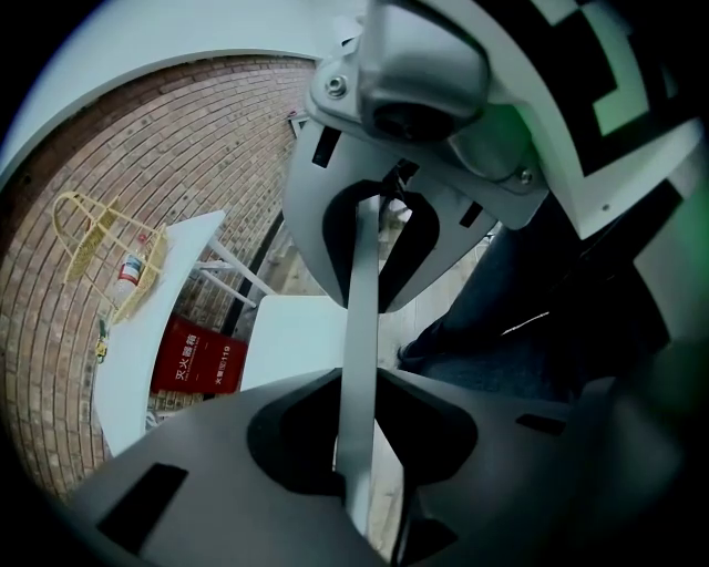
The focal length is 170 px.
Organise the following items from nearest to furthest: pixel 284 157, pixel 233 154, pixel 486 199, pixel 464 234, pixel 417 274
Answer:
pixel 486 199
pixel 464 234
pixel 417 274
pixel 233 154
pixel 284 157

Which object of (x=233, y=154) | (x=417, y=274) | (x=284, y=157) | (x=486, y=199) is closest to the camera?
(x=486, y=199)

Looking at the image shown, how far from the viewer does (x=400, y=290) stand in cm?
11.8

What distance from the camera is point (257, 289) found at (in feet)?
3.614

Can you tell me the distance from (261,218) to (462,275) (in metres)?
1.522

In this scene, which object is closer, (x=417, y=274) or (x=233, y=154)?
(x=417, y=274)

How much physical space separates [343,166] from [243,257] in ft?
4.163

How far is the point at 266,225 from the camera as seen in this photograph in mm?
1231

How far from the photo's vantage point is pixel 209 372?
0.619 meters

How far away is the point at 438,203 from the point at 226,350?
1069 mm

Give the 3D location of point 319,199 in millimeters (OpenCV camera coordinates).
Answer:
(-21, -49, 86)

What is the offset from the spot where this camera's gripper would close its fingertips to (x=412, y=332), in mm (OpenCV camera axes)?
(289, 190, 750)

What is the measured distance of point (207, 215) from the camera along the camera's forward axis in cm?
35.5

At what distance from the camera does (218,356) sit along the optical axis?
2.249ft

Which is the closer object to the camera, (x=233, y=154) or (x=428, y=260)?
(x=428, y=260)

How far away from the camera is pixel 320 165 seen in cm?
7.3

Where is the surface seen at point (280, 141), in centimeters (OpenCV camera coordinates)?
(-69.1, -132.5, 114.9)

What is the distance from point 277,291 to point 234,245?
1.423ft

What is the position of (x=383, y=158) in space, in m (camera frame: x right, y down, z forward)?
(0.012, -0.060, 0.066)

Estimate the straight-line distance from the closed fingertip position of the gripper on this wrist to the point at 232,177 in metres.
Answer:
1.320

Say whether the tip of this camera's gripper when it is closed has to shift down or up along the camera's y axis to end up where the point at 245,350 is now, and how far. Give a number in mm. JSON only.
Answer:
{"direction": "down", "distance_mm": 331}

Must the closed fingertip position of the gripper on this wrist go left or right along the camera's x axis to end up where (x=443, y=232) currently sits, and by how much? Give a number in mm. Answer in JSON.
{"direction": "right", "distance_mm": 43}

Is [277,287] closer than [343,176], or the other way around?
[343,176]

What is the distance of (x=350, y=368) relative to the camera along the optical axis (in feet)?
0.215

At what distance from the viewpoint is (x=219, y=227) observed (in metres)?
0.819

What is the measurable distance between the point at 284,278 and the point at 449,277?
1.106m
